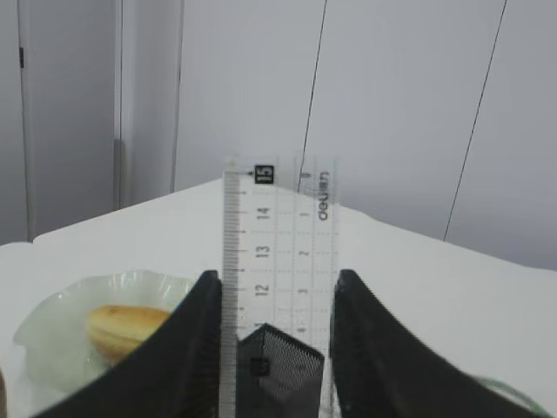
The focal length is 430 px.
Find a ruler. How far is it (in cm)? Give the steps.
Position in the image: (281, 217)
Endpoints: (223, 286), (332, 288)
Span in pixels = sqrt((332 - 223)**2 + (288 - 286)**2) = 109 px
True span ~ 2.7 cm
Distance from the camera = focal length * true span / span in pixels = 430 * 2.7 / 109 = 10.7 cm
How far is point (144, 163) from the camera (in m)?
1.569
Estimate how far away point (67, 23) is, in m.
1.272
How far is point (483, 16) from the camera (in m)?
0.918
